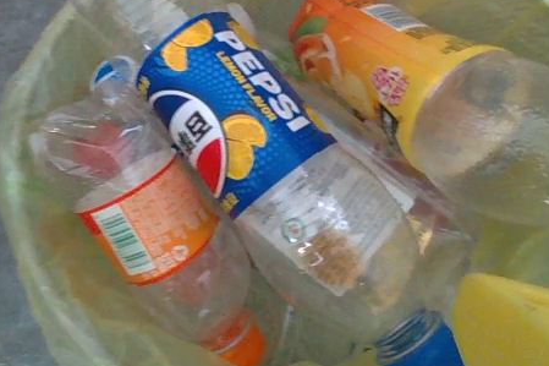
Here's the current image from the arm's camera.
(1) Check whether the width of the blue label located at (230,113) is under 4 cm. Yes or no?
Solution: no
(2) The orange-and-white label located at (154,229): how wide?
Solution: approximately 4.8 cm
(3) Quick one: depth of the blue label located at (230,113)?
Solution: approximately 19.1 cm
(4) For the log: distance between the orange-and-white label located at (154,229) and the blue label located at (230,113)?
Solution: approximately 6.0 cm
